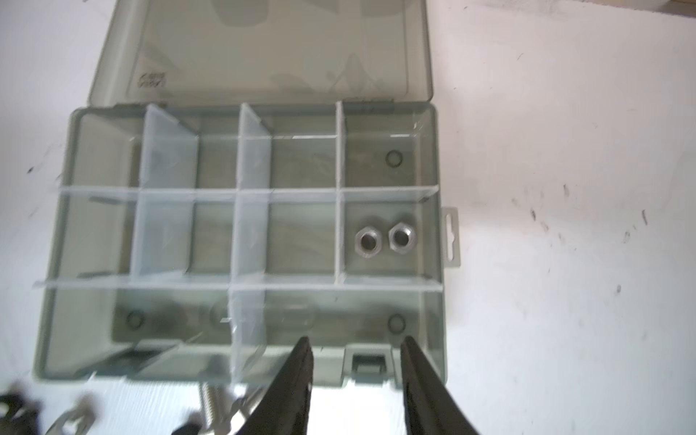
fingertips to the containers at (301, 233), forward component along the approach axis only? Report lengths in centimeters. approx. 13.3 centimeters
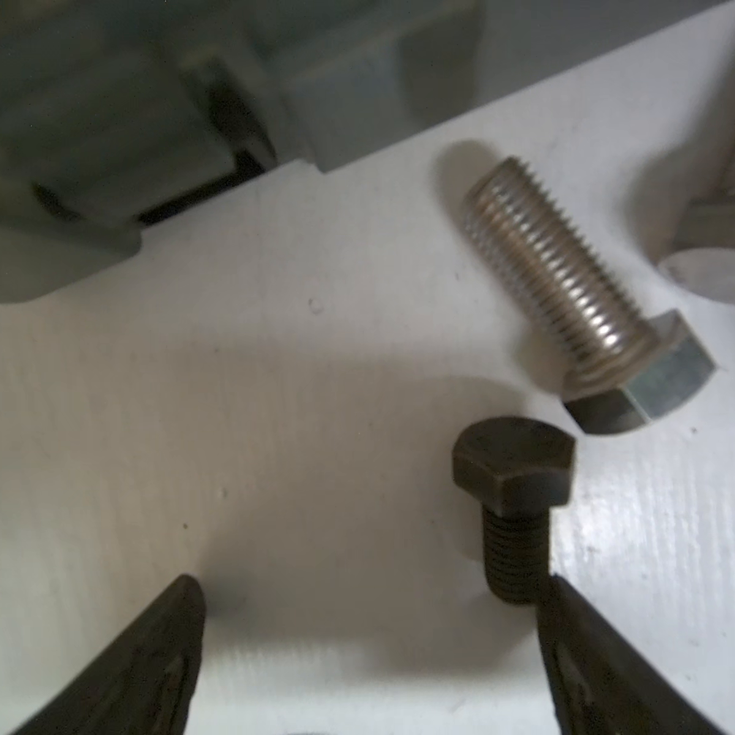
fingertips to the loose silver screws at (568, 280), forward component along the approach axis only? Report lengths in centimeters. approx. 1.2 centimeters
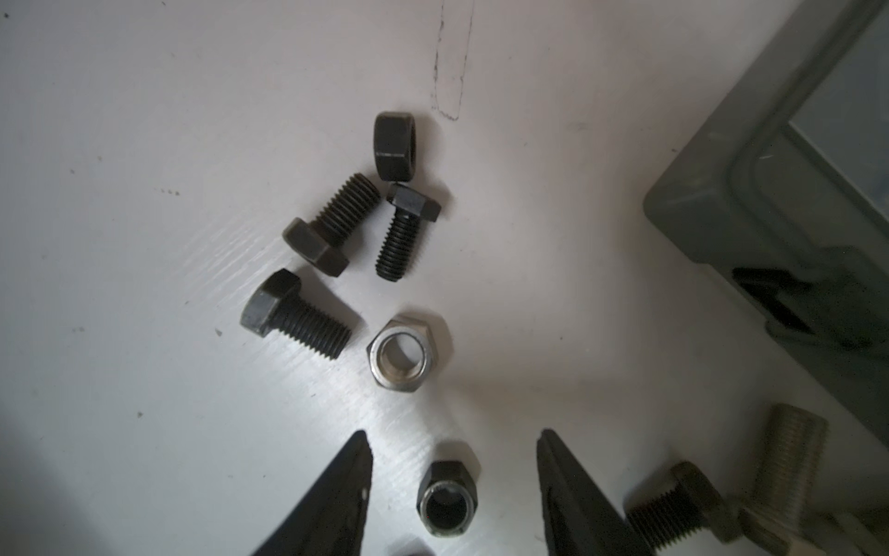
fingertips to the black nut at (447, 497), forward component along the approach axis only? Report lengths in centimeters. approx. 1.0 centimeters
